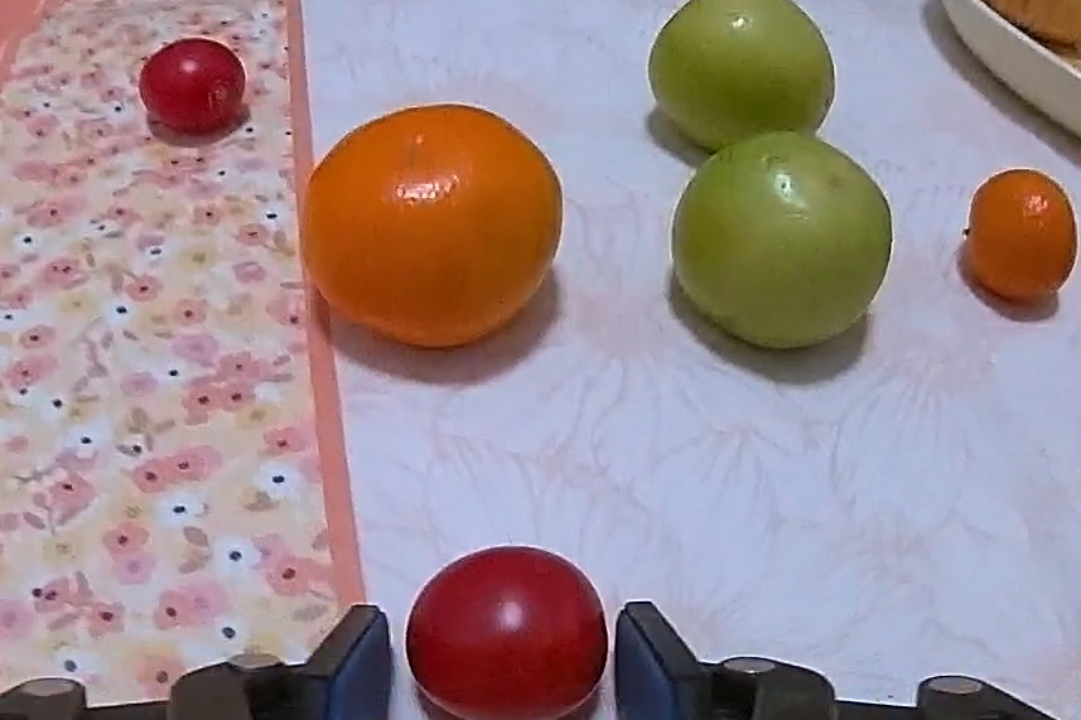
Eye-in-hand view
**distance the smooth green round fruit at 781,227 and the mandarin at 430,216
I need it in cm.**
7.5

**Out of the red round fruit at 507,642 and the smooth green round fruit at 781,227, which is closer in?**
red round fruit

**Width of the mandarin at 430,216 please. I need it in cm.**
5.6

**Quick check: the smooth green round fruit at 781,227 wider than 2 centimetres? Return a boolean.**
True

